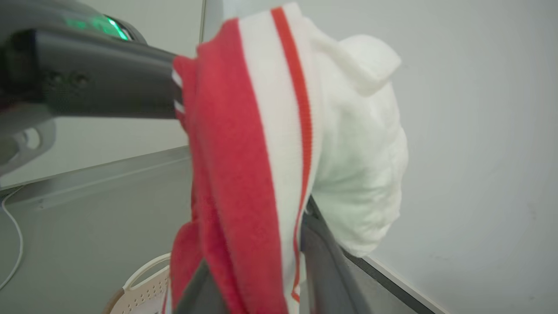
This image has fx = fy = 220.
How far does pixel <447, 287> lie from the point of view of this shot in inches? 22.5 inches
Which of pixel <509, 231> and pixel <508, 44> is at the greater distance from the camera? pixel <509, 231>
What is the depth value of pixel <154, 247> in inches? 25.6 inches
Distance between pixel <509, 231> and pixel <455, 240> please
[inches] 4.4 inches
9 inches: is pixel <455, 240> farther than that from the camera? yes
